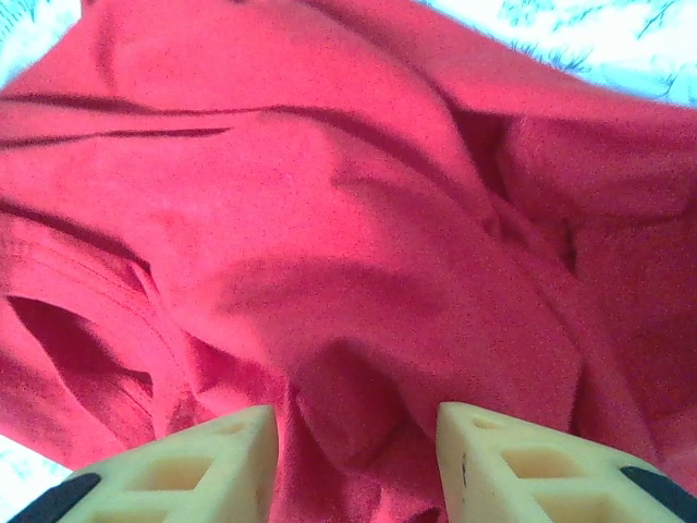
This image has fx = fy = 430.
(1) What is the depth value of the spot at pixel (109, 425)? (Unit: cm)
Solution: 19.8
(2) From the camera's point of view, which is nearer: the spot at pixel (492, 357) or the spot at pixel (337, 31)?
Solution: spot at pixel (492, 357)
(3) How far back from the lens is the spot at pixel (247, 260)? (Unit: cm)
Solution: 15.6
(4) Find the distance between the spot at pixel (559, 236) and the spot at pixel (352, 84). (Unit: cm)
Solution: 10.2
